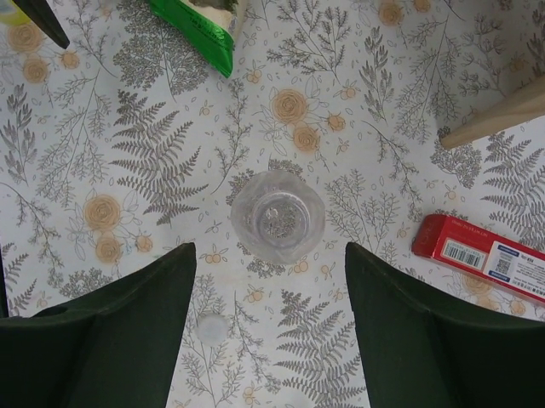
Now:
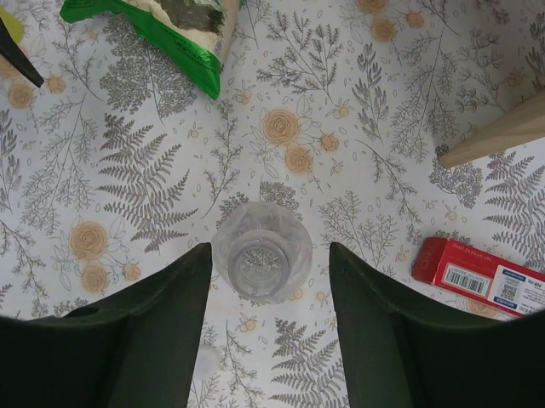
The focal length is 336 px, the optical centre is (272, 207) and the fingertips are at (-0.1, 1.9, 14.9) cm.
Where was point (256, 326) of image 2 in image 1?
[263, 297]
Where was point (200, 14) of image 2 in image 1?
out of view
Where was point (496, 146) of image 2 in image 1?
[496, 126]
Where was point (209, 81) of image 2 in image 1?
[223, 59]
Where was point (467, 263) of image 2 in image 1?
[465, 239]
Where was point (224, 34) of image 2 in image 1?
[238, 13]
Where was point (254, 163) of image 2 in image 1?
[263, 141]
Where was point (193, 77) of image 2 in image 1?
[207, 55]
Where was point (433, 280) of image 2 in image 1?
[432, 254]
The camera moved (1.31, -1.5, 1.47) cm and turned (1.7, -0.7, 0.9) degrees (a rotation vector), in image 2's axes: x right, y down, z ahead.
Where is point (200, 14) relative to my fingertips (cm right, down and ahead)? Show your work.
Match in image 1: out of view, so can't triangulate
Depth ≈ 29.1 cm
Right of the camera ≈ -6.3 cm
Down from the camera ≈ -17.0 cm
From the fingertips = (right, down, depth) - fingertips = (-6.3, -17.0, 29.1) - (-0.1, 1.9, 14.9) = (-6.2, -18.9, 14.2) cm
Would the fingertips close on that exact spot? no
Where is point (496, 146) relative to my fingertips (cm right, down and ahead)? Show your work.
Match in image 1: (496, 126)
Lens distortion: small
Without the rotation = (496, 126) rotated by (-1.7, 0.7, -0.9) degrees = (499, 132)
Parallax in y = 132 - 146 = -14 px
Pixels from centre = 132 - 207 = -75 px
Depth = (focal length × move down - pixels from centre × move ahead) / parallax = (336 × (-1.5) - (-75) × 1.47) / (-14) = (-504 - (-110.25)) / (-14) = -393.75 / (-14) = 28.1 cm
Right of the camera ≈ 18.9 cm
Down from the camera ≈ -5.2 cm
From the fingertips = (right, down, depth) - fingertips = (18.9, -5.2, 28.1) - (-0.1, 1.9, 14.9) = (19.0, -7.1, 13.2) cm
Would the fingertips close on that exact spot? no
